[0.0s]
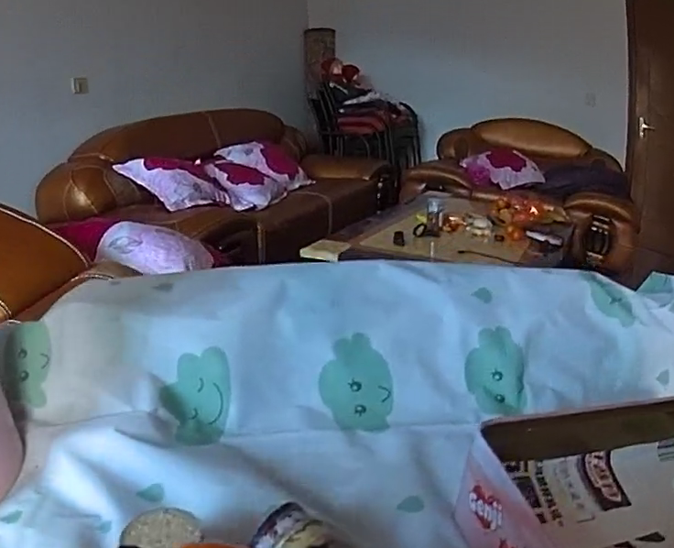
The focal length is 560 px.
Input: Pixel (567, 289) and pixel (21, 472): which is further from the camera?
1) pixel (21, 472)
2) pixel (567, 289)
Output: 2
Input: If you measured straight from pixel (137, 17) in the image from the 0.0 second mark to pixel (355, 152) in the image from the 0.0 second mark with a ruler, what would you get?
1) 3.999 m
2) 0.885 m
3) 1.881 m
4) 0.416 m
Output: 3
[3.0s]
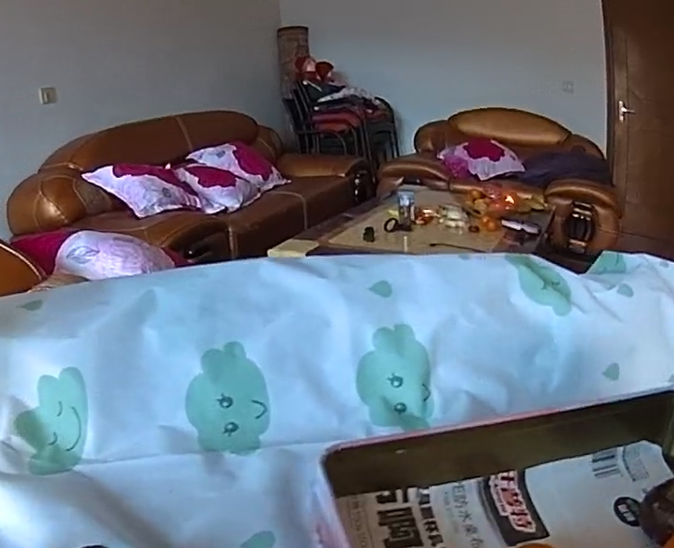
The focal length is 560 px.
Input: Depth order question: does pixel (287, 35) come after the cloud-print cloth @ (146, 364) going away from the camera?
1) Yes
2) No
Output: 1
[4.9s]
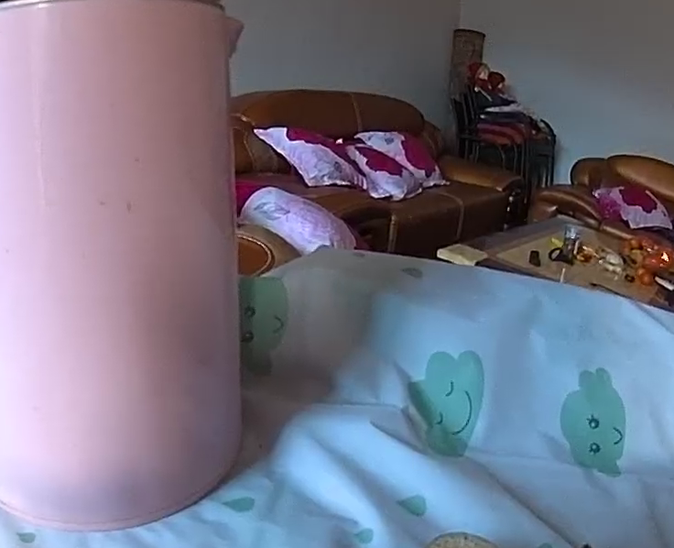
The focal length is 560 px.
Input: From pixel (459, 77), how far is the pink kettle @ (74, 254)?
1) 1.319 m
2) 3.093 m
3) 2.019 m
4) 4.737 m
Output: 4
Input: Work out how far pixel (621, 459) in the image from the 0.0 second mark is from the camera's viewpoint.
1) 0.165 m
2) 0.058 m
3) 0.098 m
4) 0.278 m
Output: 4
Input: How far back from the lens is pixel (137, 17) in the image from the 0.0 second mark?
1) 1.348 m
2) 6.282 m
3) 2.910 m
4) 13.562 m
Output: 3
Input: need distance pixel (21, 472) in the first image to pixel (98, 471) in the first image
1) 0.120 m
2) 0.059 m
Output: 2
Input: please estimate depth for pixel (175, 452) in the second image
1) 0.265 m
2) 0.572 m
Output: 1
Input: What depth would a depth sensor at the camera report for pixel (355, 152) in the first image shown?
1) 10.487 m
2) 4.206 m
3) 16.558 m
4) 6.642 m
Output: 2
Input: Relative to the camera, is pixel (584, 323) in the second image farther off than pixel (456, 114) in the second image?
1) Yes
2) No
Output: 2
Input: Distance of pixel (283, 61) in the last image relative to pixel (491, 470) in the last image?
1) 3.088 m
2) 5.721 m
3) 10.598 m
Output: 1
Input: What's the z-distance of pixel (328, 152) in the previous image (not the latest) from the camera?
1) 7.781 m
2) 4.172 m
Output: 2
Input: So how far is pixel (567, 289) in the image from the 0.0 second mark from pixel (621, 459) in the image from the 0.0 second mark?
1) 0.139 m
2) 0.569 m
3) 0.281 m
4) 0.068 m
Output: 1
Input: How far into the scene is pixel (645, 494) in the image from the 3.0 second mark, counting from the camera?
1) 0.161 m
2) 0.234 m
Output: 2
